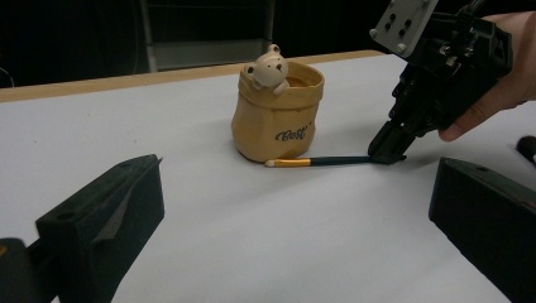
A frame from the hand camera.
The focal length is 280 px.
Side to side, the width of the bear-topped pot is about 7.1 centimeters.
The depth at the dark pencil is 27.2 centimeters.
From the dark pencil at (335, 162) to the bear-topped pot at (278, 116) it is 8.0 centimeters.
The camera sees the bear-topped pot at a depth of 23.5 centimeters.
